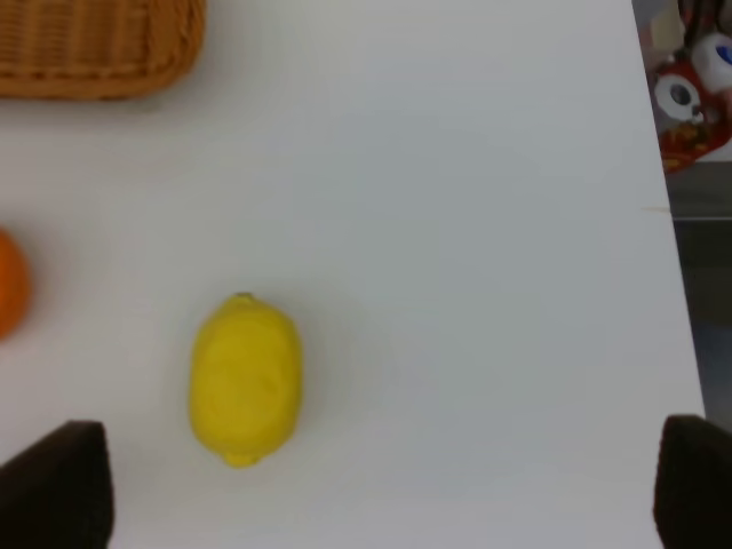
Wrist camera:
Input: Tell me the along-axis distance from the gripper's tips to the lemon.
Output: The forward offset of the lemon from the gripper's fingertips along the tool axis is 0.19 m.
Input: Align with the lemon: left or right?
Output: The lateral correction needed for the lemon is to the left.
